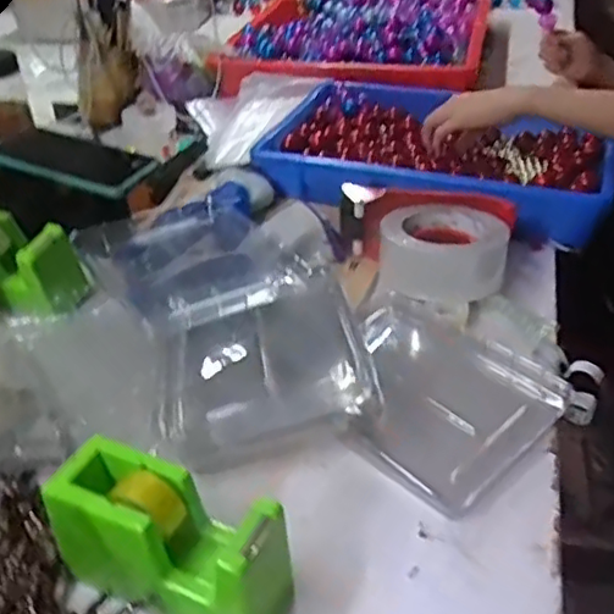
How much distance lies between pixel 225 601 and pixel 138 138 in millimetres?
636

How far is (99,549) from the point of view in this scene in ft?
1.307

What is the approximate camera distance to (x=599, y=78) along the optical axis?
1.065 meters

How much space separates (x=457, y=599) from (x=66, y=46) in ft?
2.809

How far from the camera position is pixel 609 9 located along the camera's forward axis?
2.218 meters

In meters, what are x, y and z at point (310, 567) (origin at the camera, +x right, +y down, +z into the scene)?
(0.002, 0.155, 0.435)

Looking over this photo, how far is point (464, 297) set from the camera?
2.039 feet

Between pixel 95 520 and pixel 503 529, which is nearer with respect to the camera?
pixel 95 520

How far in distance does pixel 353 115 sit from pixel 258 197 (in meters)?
0.204

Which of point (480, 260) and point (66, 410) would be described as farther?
point (480, 260)

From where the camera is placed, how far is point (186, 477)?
402mm

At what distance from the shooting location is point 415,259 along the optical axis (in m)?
0.621

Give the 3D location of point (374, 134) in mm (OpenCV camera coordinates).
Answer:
(78, -199, 828)

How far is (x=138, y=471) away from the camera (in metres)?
0.400

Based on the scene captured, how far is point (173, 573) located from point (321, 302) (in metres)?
0.272

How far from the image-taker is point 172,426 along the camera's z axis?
1.621 ft

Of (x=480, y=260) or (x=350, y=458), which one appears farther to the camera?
(x=480, y=260)

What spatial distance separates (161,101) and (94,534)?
0.627m

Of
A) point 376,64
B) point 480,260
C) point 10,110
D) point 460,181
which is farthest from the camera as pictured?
point 376,64

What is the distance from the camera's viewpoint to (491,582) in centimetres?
42.2

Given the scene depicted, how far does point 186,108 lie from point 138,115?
3.95 inches

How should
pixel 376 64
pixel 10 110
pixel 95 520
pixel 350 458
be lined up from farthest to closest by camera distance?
pixel 376 64 → pixel 10 110 → pixel 350 458 → pixel 95 520

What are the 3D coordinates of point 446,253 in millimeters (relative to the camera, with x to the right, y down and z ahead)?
(119, -46, 615)
